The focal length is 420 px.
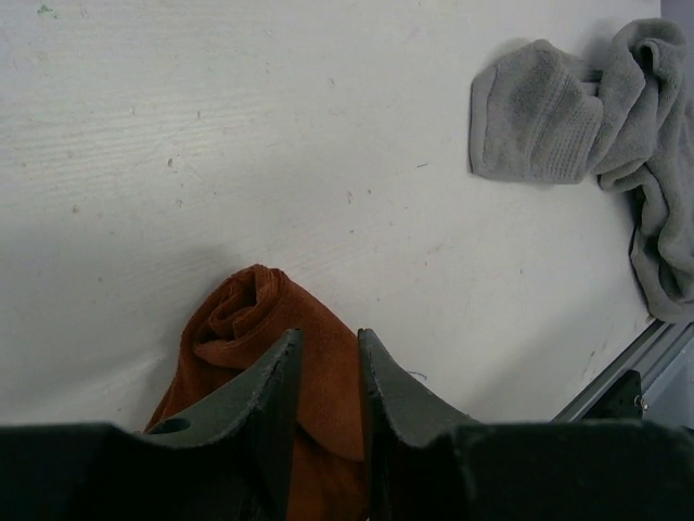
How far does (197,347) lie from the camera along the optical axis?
195 millimetres

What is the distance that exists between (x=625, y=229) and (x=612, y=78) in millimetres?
185

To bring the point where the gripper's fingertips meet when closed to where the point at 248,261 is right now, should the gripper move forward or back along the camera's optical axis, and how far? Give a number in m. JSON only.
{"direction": "forward", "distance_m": 0.073}

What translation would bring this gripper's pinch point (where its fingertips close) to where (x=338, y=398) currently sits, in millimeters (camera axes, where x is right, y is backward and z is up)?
(1, -54, -40)

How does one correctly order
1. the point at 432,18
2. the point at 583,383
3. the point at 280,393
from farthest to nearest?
the point at 583,383, the point at 432,18, the point at 280,393

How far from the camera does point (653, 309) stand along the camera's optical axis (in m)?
0.51

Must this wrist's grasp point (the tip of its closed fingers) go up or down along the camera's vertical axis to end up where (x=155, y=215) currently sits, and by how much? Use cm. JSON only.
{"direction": "up", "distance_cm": 4.7}

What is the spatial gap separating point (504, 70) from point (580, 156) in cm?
9.7

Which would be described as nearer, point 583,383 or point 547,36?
point 547,36

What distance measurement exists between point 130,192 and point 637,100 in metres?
0.39

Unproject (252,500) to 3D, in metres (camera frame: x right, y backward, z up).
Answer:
(-0.017, -0.071, -0.040)

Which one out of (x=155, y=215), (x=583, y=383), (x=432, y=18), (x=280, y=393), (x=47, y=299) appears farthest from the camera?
(x=583, y=383)

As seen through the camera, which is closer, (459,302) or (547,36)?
(459,302)

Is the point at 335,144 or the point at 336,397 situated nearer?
the point at 336,397

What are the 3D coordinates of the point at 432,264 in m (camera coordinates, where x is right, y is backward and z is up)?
(0.055, -0.298, 0.000)

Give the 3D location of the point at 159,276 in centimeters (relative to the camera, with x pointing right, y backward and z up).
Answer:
(-9.1, -19.7, -0.6)

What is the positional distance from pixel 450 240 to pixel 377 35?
14.3 centimetres

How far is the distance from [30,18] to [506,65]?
278 millimetres

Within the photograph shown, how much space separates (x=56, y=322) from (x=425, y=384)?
0.751 feet

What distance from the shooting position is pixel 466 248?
31.7cm

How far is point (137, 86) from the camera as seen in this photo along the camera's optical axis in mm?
184

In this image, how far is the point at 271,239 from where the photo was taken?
22.7 cm

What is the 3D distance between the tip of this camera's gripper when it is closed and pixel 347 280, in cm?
11.1

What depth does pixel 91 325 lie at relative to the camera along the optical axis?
0.599 feet

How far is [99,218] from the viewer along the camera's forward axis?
18.1 centimetres

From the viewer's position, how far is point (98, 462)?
0.111ft

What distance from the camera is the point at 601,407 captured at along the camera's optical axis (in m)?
0.45
